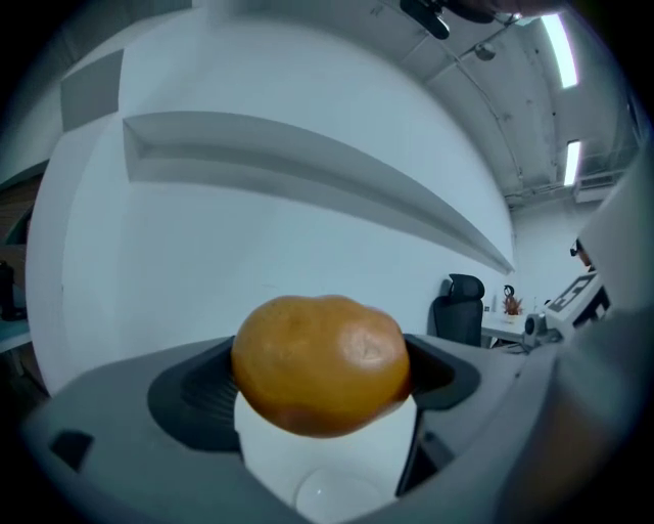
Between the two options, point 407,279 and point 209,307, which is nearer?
point 209,307

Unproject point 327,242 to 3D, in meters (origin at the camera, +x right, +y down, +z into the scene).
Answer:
(0.003, -0.069, 0.524)

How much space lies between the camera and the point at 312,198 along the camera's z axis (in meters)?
0.508

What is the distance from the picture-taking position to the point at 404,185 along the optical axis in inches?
21.85

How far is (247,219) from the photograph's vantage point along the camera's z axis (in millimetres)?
426

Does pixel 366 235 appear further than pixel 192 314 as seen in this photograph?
Yes

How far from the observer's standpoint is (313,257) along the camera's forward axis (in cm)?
50.2

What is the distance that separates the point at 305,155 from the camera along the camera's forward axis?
0.453 meters

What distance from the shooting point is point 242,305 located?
412mm

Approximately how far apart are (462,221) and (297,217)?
0.970 meters

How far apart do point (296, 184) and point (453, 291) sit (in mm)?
950

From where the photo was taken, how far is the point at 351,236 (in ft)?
1.841

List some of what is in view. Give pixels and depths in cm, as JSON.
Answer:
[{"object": "ledge", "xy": [307, 170], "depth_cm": 50.3}]

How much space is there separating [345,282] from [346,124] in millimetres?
540

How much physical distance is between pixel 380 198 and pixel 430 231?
39.8 cm

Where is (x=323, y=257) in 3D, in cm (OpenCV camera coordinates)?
(-1.1, -1.6, 51.6)

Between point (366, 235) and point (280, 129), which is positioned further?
point (366, 235)

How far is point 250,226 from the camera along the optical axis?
16.91 inches
